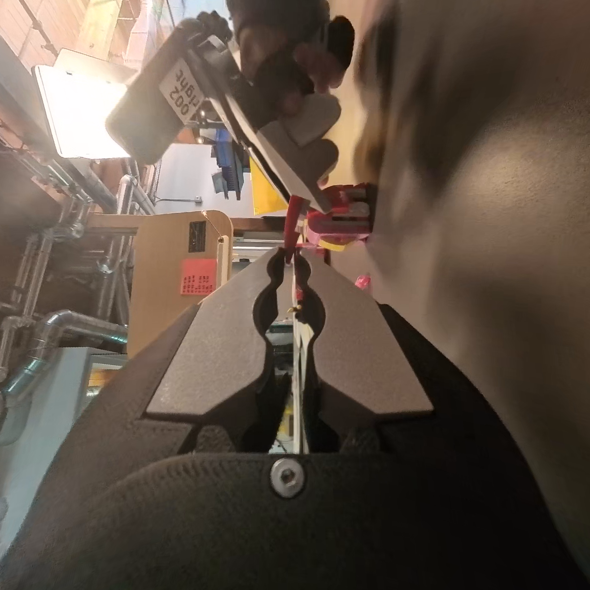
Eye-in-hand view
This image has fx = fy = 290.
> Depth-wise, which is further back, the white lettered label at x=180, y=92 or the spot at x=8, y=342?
the spot at x=8, y=342
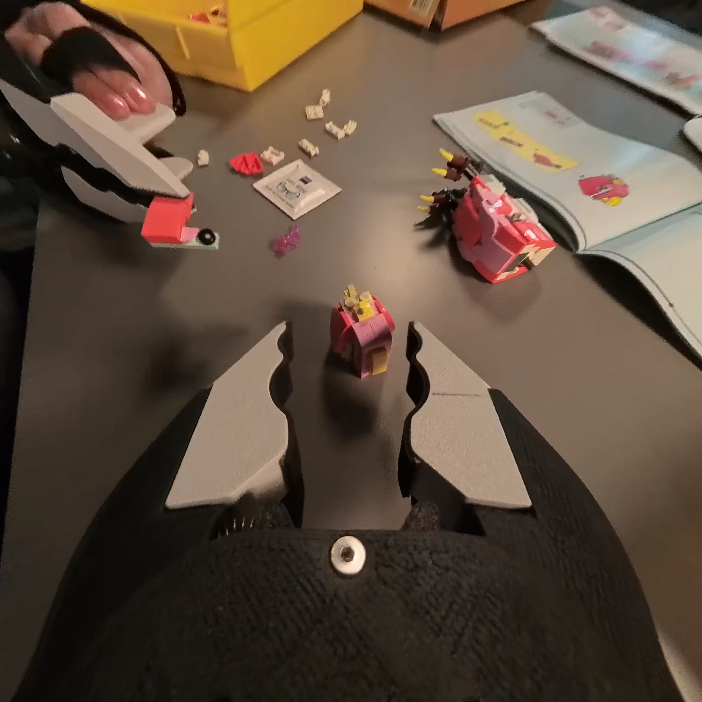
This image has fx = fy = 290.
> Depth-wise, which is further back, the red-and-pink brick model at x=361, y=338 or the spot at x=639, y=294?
the spot at x=639, y=294
